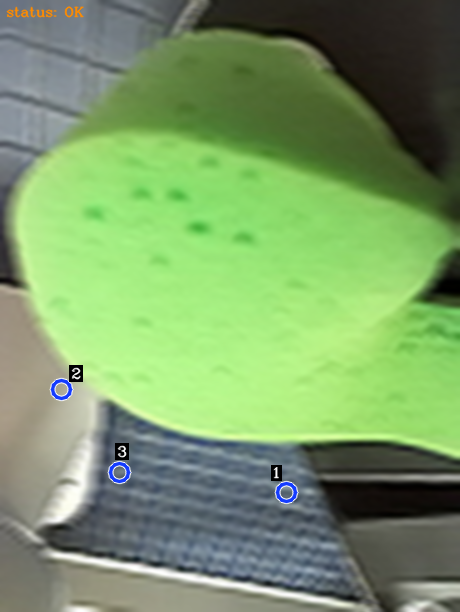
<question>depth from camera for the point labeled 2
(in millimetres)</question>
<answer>572 mm.</answer>
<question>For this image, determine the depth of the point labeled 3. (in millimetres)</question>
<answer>770 mm.</answer>
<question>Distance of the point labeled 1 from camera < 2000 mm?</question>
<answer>Yes.</answer>
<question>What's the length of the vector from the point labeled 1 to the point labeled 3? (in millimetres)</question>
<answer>315 mm.</answer>
